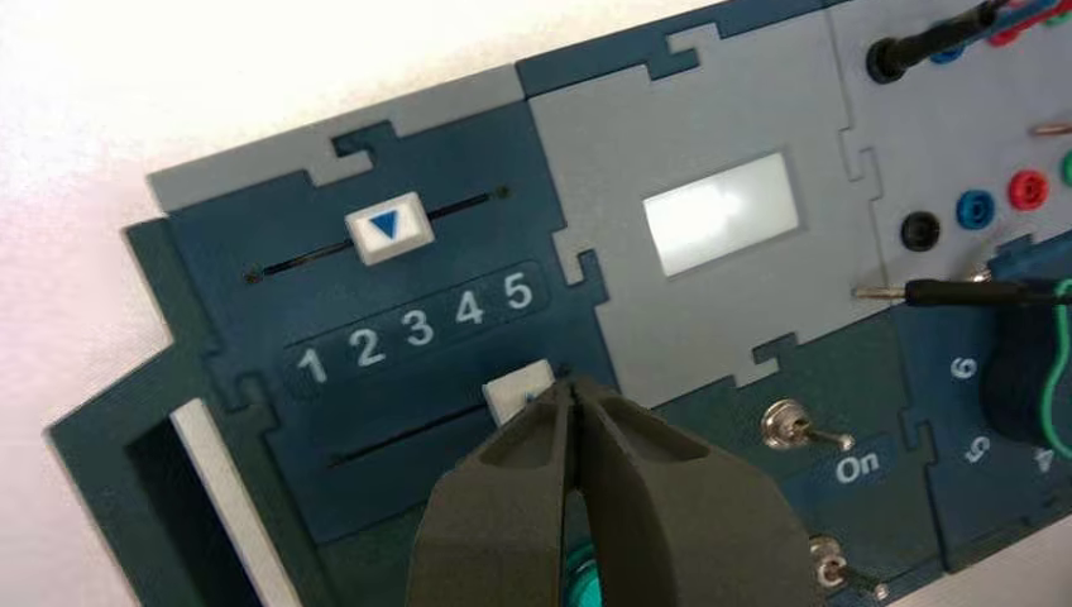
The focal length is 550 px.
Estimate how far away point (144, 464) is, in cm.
14.6
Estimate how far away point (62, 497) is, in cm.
21.7
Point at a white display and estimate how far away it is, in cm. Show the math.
Position in the image: (722, 213)
Endpoints: (710, 176), (736, 250)
Size in pixels = √((736 - 710)² + (250 - 176)²) = 78 px
Real size ≈ 2.4 cm
Depth = focal length × real size / size in pixels = 550 × 2.4 / 78 = 16.9 cm
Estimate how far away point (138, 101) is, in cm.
20.2
